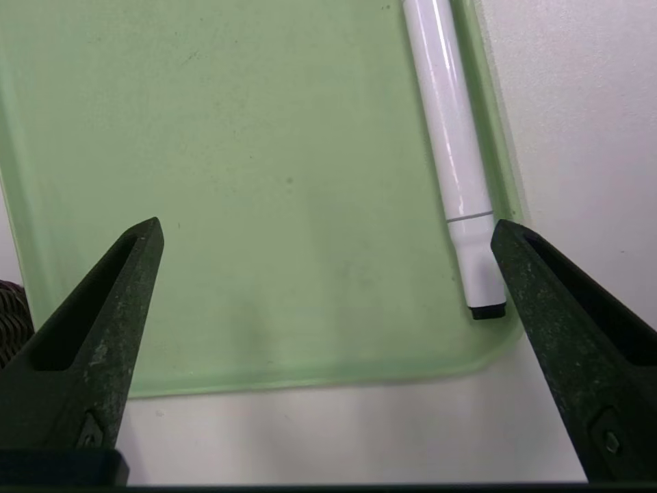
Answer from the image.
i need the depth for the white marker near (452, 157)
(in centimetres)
16.4 cm
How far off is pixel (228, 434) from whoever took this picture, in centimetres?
22.3 cm
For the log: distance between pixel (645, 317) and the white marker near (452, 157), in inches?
3.3 in
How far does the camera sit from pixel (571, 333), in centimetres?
8.9 cm
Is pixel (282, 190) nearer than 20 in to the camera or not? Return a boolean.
True
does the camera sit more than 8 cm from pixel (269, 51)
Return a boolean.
True
